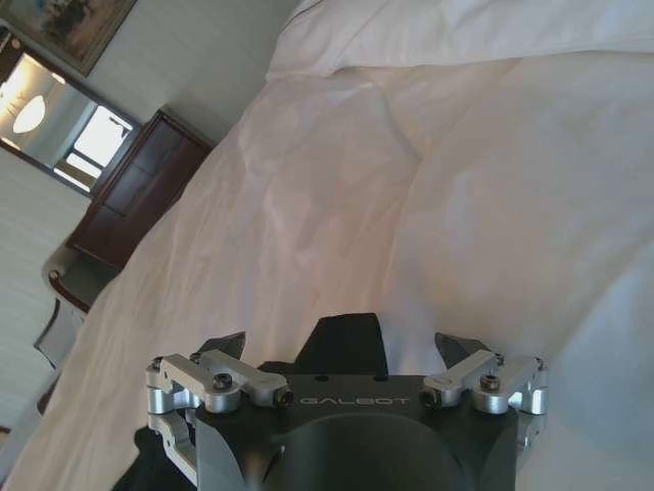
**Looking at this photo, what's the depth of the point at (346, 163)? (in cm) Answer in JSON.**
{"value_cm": 44}

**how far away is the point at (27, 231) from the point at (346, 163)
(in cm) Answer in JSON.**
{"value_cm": 349}

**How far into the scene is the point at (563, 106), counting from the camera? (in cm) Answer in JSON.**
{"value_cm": 24}

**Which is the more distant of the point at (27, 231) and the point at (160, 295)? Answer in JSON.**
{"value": "point at (27, 231)"}

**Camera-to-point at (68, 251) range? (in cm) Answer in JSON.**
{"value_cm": 274}

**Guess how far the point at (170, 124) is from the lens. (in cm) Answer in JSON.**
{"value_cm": 263}

